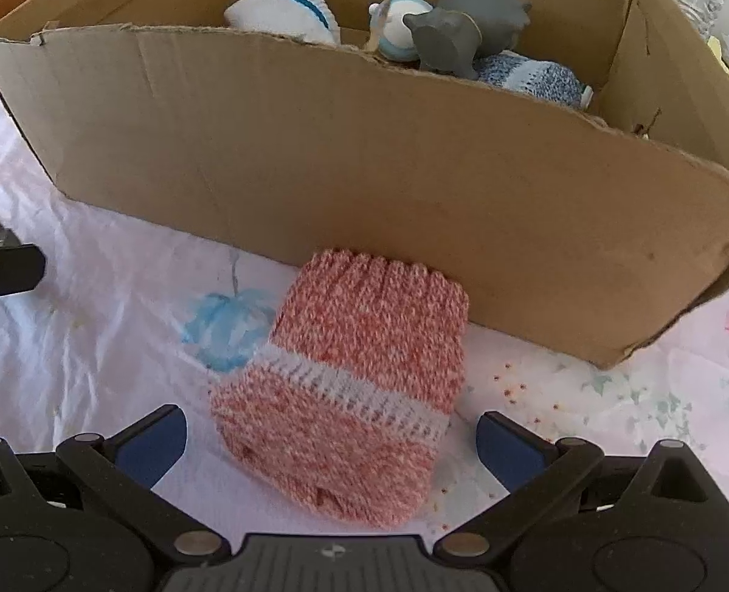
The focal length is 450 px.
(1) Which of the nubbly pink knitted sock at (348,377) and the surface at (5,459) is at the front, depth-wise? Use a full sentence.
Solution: Looking at the nubbly pink knitted sock at (348,377) and the surface at (5,459), what sits nearer the lens is the surface at (5,459).
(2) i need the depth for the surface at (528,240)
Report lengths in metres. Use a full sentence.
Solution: The depth of the surface at (528,240) is 0.118 m.
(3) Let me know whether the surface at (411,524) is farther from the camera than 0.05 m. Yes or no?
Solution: Yes
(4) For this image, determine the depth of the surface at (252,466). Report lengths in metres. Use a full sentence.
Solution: By my estimate, the surface at (252,466) is 0.128 m from the camera.
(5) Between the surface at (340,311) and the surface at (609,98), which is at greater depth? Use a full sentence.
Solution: Checking the surface at (340,311) against the surface at (609,98), the farther from the camera turns out to be the surface at (609,98).
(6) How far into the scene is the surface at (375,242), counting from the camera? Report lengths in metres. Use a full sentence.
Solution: The scene depth at the surface at (375,242) is 0.144 m.
